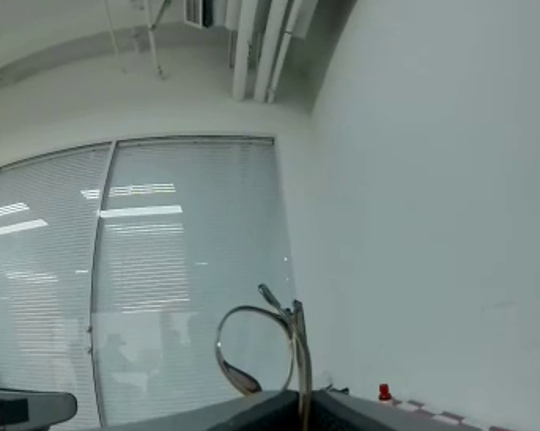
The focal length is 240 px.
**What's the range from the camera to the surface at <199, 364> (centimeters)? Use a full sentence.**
The surface at <199, 364> lies at roughly 101.0 cm from the camera.

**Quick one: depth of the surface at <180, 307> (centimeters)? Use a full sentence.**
From the lens, the surface at <180, 307> is about 112.6 cm away.

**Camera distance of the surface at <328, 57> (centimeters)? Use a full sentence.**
The surface at <328, 57> has a depth from the camera of 151.0 cm.

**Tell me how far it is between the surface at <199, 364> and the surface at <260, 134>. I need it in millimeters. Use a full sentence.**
distance from the surface at <199, 364> to the surface at <260, 134> is roughly 1431 mm

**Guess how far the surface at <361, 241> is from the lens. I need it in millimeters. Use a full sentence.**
The z-distance from the camera to the surface at <361, 241> is 1043 mm.

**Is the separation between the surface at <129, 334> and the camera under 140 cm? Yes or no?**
Yes.

